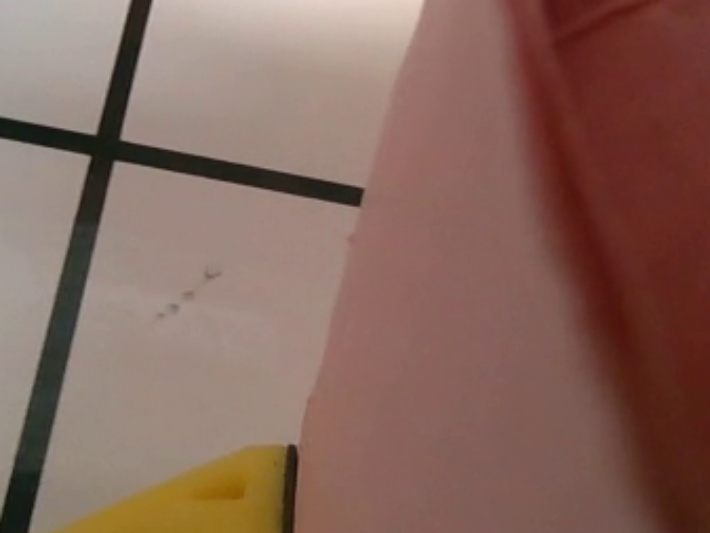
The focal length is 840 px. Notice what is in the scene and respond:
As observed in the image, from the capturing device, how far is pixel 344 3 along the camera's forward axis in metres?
0.16

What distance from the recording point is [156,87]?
5.49 inches

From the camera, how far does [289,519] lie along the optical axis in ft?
0.25

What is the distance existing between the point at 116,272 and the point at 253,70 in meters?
0.05

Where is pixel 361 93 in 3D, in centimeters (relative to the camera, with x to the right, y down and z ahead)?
(0.1, -3.2, 15.2)

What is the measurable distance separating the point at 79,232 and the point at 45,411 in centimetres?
2.7

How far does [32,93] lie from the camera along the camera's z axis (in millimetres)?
132

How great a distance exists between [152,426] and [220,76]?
0.205ft

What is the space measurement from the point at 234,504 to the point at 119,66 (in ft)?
0.29

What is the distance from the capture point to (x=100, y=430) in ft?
0.37

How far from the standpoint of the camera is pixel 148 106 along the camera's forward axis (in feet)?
0.45

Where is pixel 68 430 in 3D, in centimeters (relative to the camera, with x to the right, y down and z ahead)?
(-3.8, 2.2, 11.2)

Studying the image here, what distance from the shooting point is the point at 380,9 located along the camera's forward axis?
163 millimetres

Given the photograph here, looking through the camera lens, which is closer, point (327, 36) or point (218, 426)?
point (218, 426)

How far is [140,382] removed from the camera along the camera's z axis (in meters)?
0.12

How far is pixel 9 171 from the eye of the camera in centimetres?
12.5

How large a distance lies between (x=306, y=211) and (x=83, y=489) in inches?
2.15

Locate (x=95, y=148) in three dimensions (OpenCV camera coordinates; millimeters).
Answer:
(-42, -19, 131)

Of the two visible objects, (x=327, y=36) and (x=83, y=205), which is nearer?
(x=83, y=205)

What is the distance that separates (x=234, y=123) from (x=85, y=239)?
3.3cm
